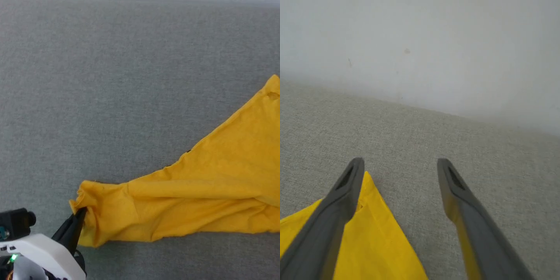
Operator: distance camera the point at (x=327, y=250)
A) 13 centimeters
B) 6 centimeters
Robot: B) 6 centimeters
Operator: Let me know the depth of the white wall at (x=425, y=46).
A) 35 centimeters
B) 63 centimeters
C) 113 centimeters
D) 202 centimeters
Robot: A) 35 centimeters
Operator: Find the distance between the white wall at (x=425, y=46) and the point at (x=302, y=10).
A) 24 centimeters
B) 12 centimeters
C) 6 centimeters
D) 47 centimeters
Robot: A) 24 centimeters
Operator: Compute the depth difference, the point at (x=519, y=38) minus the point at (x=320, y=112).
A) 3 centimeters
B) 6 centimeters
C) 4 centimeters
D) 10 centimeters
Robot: C) 4 centimeters
